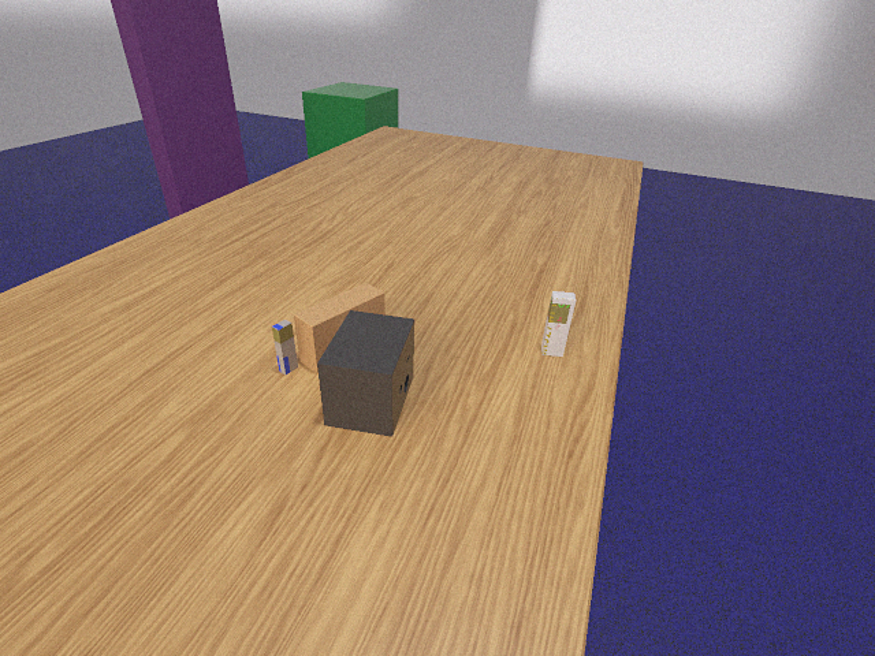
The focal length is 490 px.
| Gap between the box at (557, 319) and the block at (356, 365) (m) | 0.146 m |
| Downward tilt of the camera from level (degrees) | 34° |
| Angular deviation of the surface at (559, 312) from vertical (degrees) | 0° |
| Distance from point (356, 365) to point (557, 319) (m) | 0.225 m |
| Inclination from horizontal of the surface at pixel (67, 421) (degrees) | 0° |
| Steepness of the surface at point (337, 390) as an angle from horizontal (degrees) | 90° |
